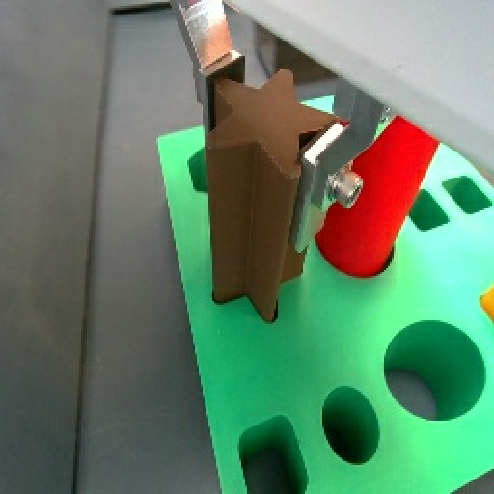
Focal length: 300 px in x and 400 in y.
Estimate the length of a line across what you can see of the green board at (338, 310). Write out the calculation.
True size ≈ 16.6 cm
Edges: (188, 310), (481, 310)
Apparent size = 481 - 188 = 293 px
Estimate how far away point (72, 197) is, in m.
0.254
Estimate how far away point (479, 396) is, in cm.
15.0
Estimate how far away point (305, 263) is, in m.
0.187
